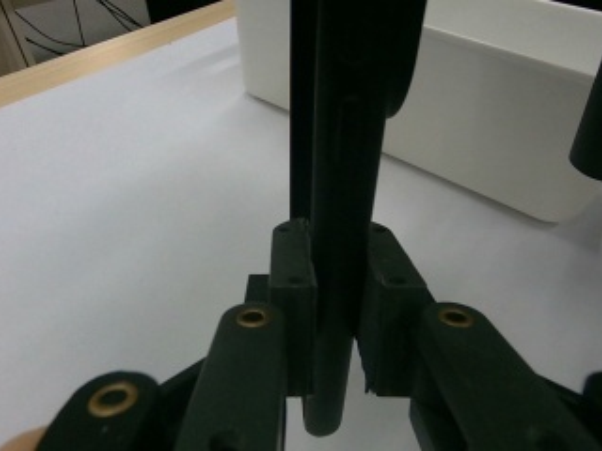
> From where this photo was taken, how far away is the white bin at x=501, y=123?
23.5 cm
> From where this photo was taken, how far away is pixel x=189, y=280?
21.5 cm
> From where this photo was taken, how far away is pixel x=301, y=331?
7.8 cm
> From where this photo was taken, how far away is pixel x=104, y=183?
26.3 cm
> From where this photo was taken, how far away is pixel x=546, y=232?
26.2 cm
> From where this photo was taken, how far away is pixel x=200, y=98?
34.6 cm
